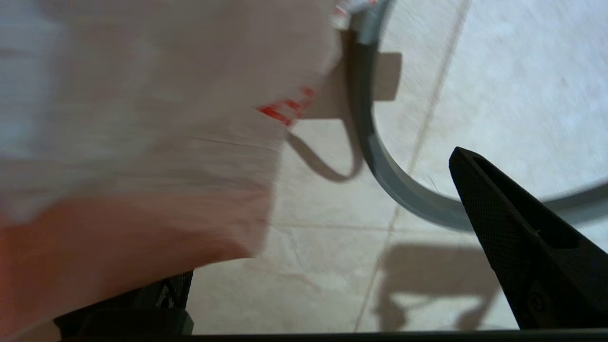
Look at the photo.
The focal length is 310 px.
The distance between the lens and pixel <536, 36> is 18.8 cm.
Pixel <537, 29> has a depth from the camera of 18.5 cm.
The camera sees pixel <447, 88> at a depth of 20.7 cm.
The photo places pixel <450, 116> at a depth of 22.2 cm.
